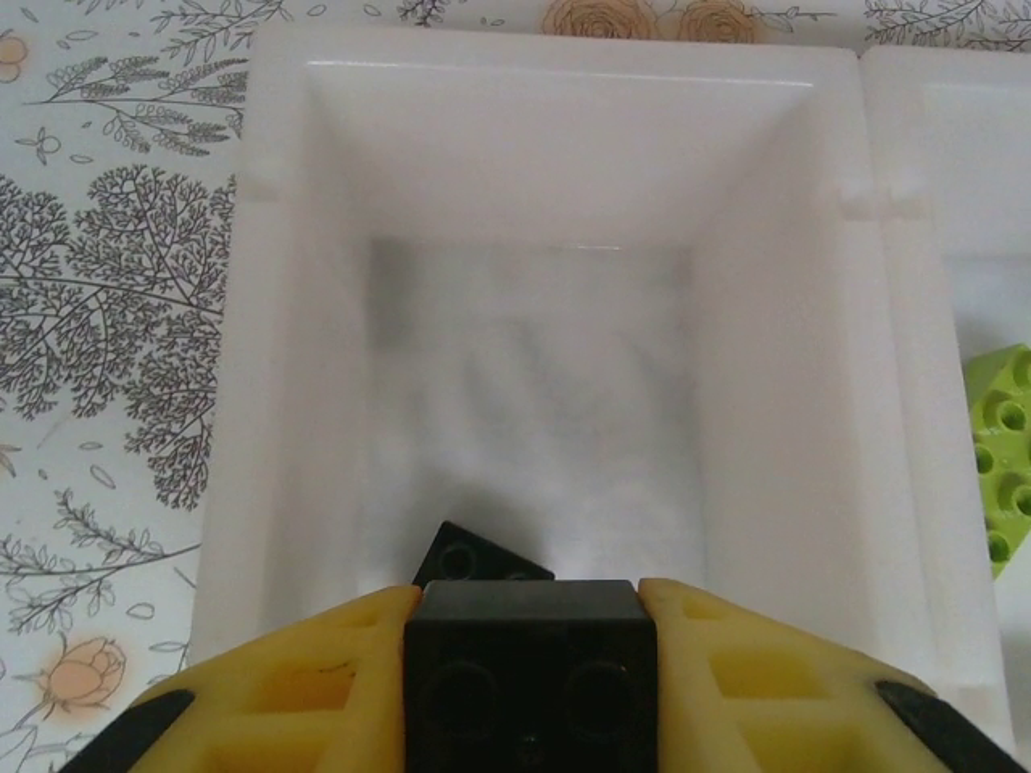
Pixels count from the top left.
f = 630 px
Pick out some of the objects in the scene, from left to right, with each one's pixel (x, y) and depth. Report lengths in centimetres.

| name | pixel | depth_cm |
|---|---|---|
| white plastic container | [587, 308] | 19.1 |
| white plastic container | [951, 131] | 13.5 |

